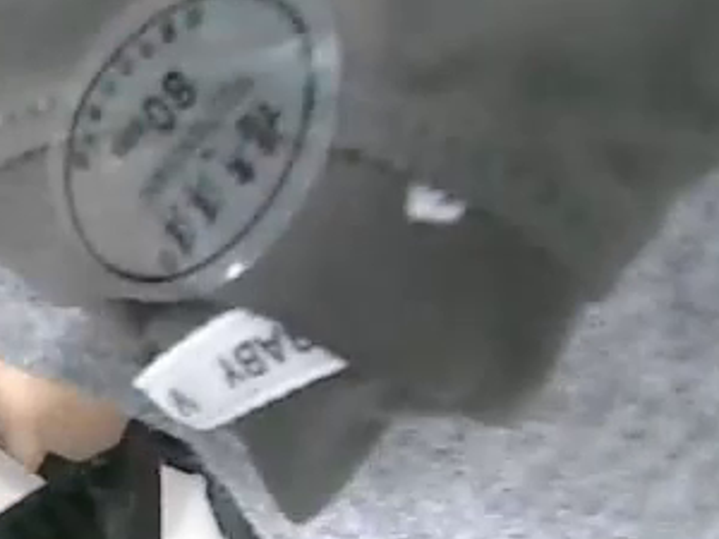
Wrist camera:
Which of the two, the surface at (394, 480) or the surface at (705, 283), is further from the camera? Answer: Given the surface at (394, 480) and the surface at (705, 283), the farther one from the lens is the surface at (394, 480).
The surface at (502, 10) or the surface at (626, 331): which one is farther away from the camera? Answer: Between the surface at (502, 10) and the surface at (626, 331), the one lying at greater depth is the surface at (626, 331).
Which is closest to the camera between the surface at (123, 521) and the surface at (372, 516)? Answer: In the comparison between the surface at (123, 521) and the surface at (372, 516), the closer to the camera is the surface at (123, 521).
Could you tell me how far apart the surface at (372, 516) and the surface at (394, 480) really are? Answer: The segment joining the surface at (372, 516) and the surface at (394, 480) has a length of 1.0cm.
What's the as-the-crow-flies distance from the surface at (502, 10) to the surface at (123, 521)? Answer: Measured in 3D, the distance from the surface at (502, 10) to the surface at (123, 521) is 6.6cm.
